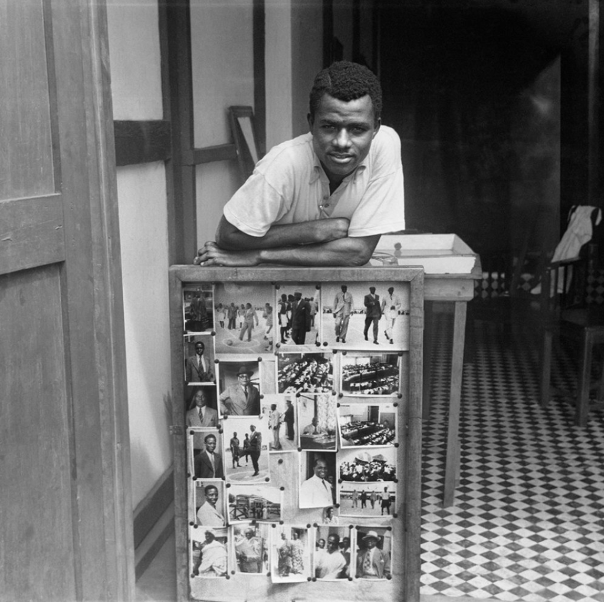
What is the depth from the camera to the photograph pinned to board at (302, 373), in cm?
245.1
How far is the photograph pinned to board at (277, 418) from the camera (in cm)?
248.2
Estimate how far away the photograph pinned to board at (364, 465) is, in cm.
249.4
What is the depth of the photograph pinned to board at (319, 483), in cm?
251.2
